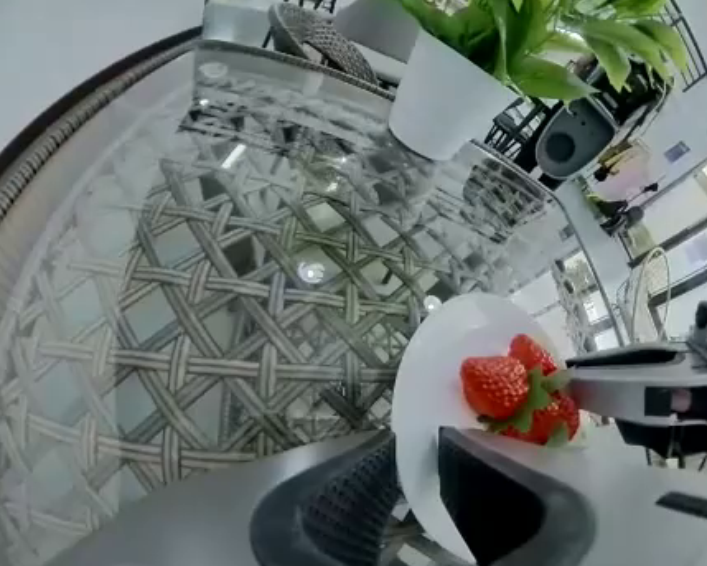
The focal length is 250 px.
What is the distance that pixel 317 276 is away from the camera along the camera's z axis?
146mm

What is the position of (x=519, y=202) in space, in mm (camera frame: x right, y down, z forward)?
(226, -121, 293)

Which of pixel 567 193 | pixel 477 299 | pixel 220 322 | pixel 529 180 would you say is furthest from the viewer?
pixel 567 193

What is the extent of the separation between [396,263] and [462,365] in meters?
0.081

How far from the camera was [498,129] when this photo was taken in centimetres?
143.7

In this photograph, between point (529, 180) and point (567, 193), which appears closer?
point (529, 180)

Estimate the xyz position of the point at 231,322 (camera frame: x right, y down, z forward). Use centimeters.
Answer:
(-5.9, 1.8, 11.9)

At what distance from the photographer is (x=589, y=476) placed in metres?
0.034

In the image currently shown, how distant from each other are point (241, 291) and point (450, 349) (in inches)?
4.51

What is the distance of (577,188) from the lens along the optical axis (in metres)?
3.374

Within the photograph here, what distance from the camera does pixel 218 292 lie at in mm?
124

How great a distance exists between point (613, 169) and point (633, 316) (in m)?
4.441

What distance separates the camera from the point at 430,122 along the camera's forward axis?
0.201 m

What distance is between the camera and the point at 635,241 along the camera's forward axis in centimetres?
261.6

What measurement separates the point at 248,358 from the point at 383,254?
103mm

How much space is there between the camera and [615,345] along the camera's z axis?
0.207m

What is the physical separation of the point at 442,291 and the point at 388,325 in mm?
55

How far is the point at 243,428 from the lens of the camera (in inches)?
3.87

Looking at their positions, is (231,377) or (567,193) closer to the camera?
(231,377)

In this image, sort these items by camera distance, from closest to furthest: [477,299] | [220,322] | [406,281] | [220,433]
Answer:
[220,433]
[220,322]
[477,299]
[406,281]

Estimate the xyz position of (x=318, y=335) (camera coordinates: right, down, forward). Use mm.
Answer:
(-18, 27, 129)

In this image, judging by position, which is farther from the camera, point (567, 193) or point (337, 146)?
point (567, 193)

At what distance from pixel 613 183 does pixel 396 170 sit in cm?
522.2
